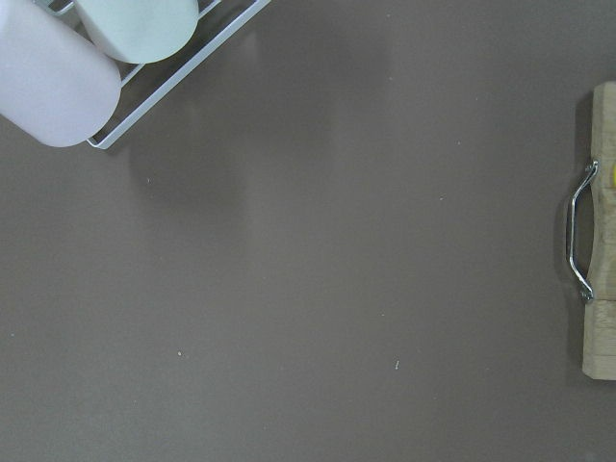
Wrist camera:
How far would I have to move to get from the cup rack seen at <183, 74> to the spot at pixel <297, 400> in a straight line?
I'd say 11.7 inches.
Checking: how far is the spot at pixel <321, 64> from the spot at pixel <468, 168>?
roughly 5.9 inches
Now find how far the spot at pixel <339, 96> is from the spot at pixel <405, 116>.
About 2.3 inches apart.
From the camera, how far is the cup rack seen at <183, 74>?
15.0 inches from the camera.
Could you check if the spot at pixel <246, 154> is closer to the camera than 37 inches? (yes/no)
yes
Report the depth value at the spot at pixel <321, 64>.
Maybe 14.9 inches.
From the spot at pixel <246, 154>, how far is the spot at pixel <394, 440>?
Best guess: 10.9 inches.
